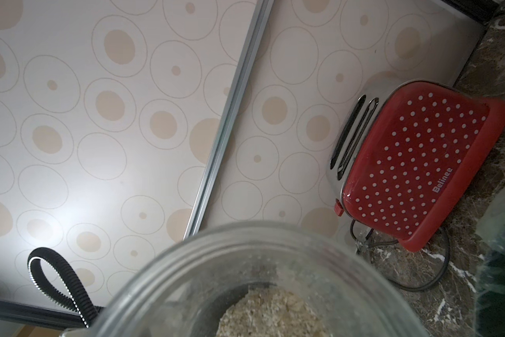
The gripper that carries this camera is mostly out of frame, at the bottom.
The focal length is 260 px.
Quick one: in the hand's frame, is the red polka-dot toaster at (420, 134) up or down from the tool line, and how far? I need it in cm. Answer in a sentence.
It's 3.9 cm down.

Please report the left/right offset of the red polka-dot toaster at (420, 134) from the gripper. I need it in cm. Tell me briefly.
Around 25.4 cm to the right.

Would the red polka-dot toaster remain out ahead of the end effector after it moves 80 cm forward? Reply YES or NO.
NO

